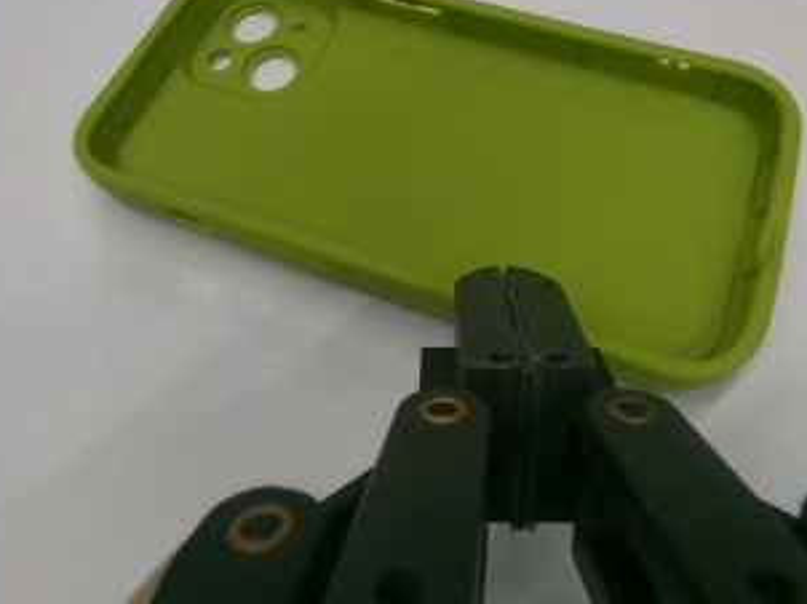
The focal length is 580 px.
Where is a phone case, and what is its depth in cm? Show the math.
Location: (410, 134)
Endpoints: (113, 80), (782, 247)
Size in the image = √((782 − 113)² + (247 − 80)²) = 690 px
True size ≈ 15.3 cm
Distance from the camera = focal length × true size ÷ size in the image = 580 × 15.3 ÷ 690 = 12.9 cm
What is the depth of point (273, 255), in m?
0.127
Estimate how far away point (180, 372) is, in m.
0.120
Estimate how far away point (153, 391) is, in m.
0.119
